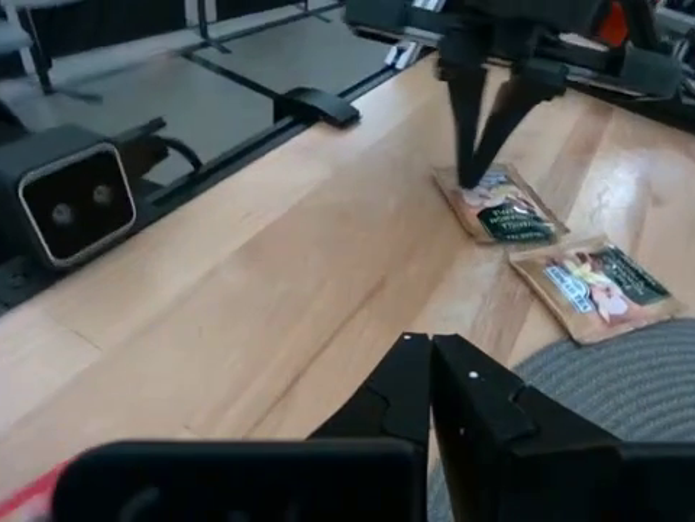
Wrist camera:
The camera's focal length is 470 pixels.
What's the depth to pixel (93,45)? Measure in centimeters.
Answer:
190.8 centimeters
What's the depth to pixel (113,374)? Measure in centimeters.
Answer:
18.3 centimeters
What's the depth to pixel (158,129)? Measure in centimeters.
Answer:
24.9 centimeters
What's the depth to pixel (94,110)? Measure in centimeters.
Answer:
176.3 centimeters
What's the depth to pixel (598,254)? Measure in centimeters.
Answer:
26.9 centimeters
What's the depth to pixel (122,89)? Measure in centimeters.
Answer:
190.2 centimeters
